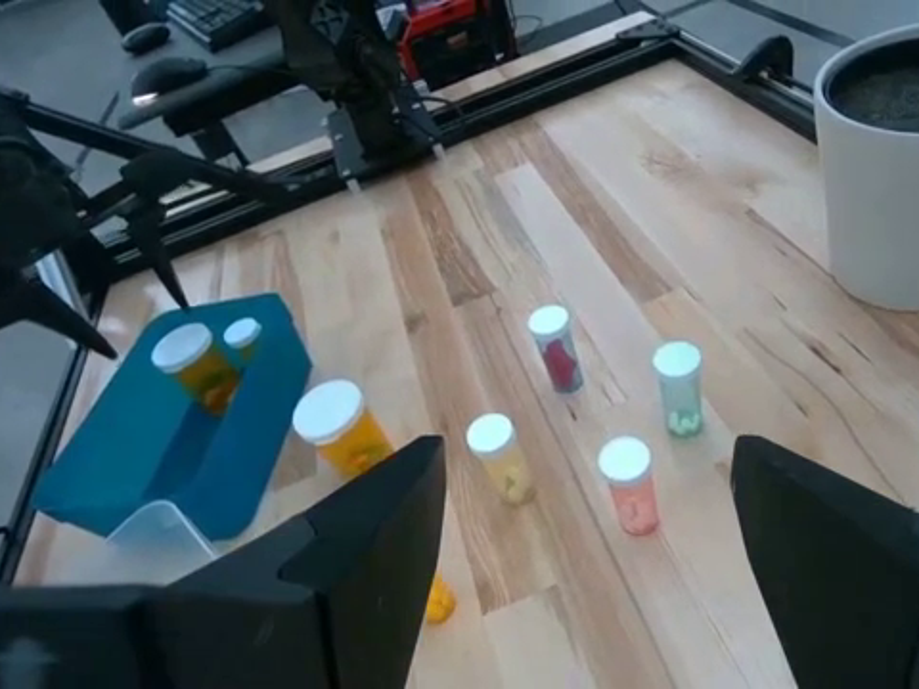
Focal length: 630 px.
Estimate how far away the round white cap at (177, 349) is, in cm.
44.6
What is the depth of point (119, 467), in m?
0.456
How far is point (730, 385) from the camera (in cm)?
40.7
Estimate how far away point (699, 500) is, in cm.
35.8
